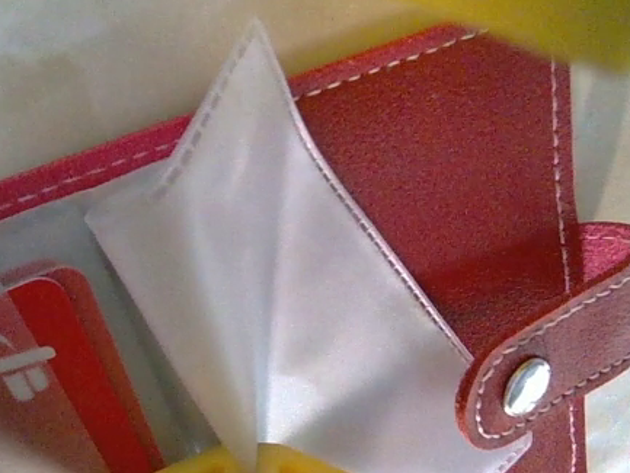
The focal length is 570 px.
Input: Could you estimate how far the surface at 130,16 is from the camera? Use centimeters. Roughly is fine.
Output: approx. 7 centimeters
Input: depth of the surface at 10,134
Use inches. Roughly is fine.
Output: approx. 3 inches
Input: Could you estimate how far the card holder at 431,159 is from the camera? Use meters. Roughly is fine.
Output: approx. 0.09 meters
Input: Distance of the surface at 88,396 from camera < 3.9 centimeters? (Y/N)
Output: N
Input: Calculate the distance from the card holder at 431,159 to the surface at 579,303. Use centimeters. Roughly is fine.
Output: approx. 3 centimeters
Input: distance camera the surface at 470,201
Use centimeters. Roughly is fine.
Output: approx. 10 centimeters
